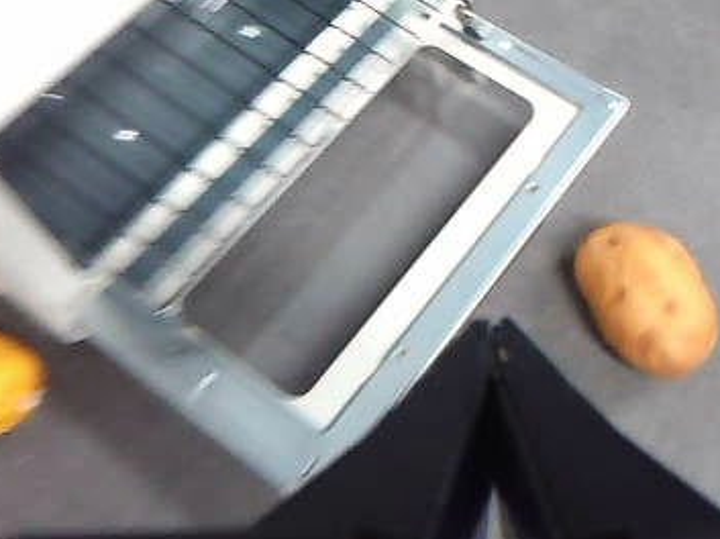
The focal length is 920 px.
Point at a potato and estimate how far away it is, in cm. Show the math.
Pixel: (641, 282)
Opposite edges: (613, 223), (683, 373)
Size in pixels = √((683 - 613)² + (373 - 223)²) = 166 px
Actual size ≈ 9.0 cm
Depth = focal length · actual size / size in pixels = 920 · 9.0 / 166 = 49.9 cm
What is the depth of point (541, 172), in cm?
52.8
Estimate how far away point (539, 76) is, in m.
0.568
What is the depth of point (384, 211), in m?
0.560
